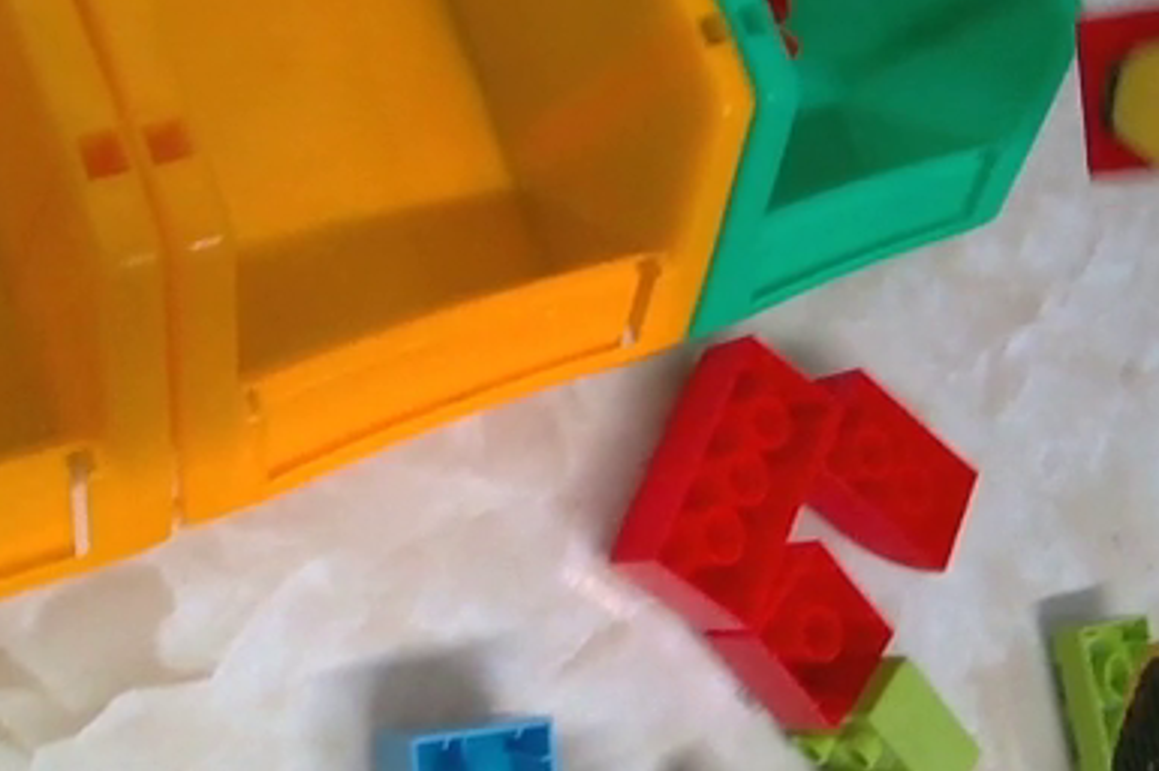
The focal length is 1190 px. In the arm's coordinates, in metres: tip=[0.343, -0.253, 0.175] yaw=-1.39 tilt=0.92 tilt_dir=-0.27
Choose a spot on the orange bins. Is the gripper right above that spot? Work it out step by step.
Orange bins: at (158, 134)
Going straight down, the gripper lands at: (110, 687)
Error right in the image ≈ -0.018 m, after correcting for the viewing angle (in raw pixels, the point is right of the landing spot)
Error up in the image ≈ 0.078 m
Image right, in the arm's axes = (cos(yaw), sin(yaw)) = (cos(-1.39), sin(-1.39)) = (0.180, -0.984)
Image up, in the arm's axes = (-sin(yaw), cos(yaw)) = (0.984, 0.180)
Move = error right · image right + error up · image up = -0.018 · (0.180, -0.984) + 0.078 · (0.984, 0.180) = (0.074, 0.032) m
Goal = tip + move = (0.343, -0.253) + (0.074, 0.032) = (0.417, -0.221) m
Distance to move = √(0.074² + 0.032²) = 0.081 m
Lined up (within 0.02 m)? 0.081 ≥ 0.02, so no
